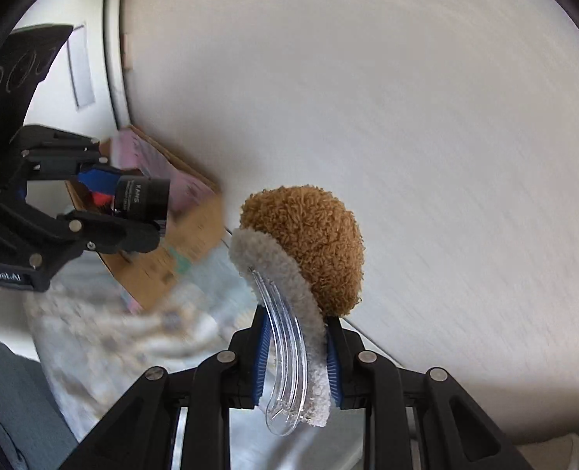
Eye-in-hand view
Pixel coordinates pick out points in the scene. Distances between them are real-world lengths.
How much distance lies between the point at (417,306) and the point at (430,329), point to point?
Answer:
1.5 inches
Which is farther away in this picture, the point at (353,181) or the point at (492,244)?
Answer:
the point at (353,181)
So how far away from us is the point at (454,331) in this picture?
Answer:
7.9 inches
